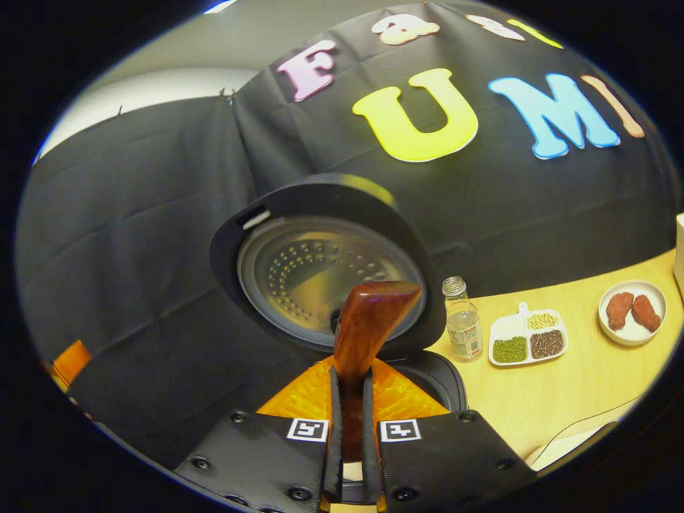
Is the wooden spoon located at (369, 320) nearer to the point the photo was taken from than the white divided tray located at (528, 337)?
Yes
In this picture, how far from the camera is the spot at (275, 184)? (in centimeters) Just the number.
87.7
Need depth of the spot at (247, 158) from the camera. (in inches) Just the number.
36.3
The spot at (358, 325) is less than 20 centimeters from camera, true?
Yes
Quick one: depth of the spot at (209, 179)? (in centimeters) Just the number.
83.1
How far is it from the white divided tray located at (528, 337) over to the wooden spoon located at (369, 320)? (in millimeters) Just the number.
440
